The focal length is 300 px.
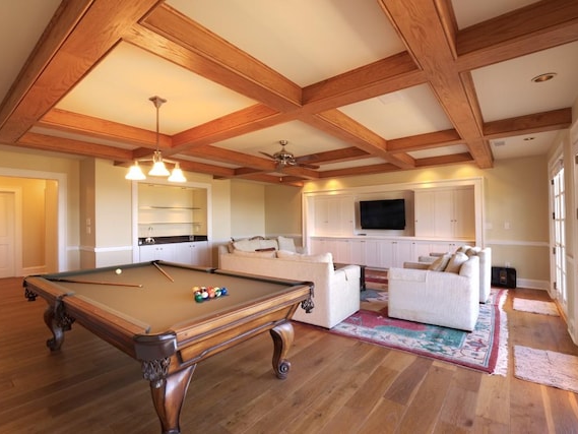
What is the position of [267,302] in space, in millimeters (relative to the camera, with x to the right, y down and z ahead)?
(-148, 590, 2048)

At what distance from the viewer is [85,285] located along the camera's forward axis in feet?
9.28

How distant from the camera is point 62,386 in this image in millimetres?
2379

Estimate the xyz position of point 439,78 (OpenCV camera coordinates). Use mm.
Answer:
(1104, -1016, 2184)

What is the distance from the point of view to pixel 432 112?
3.39m

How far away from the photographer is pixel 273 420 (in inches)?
77.2

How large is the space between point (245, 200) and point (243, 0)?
24.4 feet

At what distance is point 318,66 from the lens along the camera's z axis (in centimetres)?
231

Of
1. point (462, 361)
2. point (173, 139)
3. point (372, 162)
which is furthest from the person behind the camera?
point (372, 162)

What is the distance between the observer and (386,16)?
158cm

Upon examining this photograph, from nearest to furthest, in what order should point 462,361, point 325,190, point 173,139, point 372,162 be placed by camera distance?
point 462,361 < point 173,139 < point 372,162 < point 325,190

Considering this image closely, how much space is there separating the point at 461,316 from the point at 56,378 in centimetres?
404

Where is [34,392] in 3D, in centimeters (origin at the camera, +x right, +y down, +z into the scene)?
(-198, 137, 229)

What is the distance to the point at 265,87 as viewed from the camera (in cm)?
230

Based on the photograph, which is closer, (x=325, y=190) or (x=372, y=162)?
(x=372, y=162)

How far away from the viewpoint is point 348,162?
624cm

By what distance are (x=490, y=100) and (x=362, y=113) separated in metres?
1.27

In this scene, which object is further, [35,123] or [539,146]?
[539,146]

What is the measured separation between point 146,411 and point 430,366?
2.33m

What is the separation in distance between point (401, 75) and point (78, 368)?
3.65 m

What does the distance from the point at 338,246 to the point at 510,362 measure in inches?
212

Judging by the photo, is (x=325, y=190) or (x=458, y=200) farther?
(x=325, y=190)

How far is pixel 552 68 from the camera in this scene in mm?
2379
